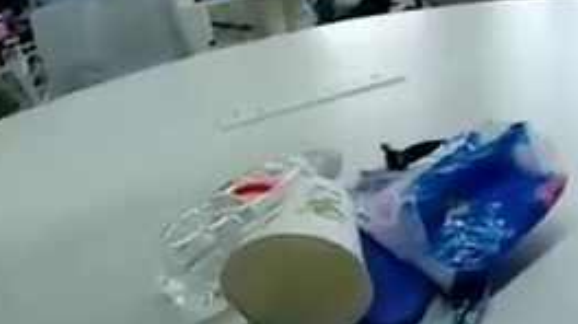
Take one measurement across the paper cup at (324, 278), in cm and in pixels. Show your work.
Real size ≈ 6.7 cm
Endpoints: (261, 226), (364, 311)
Size in pixels = sqrt((364 - 261)^2 + (311 - 226)^2) = 134 px
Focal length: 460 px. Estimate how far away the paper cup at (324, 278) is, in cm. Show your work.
Distance from the camera = focal length * real size / size in pixels = 460 * 6.7 / 134 = 23.0 cm
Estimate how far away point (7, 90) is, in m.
2.007
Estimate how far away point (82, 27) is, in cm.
120.0
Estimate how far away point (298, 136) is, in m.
0.523
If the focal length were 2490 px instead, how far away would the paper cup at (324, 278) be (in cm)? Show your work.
Distance from the camera = focal length * real size / size in pixels = 2490 * 6.7 / 134 = 124.5 cm
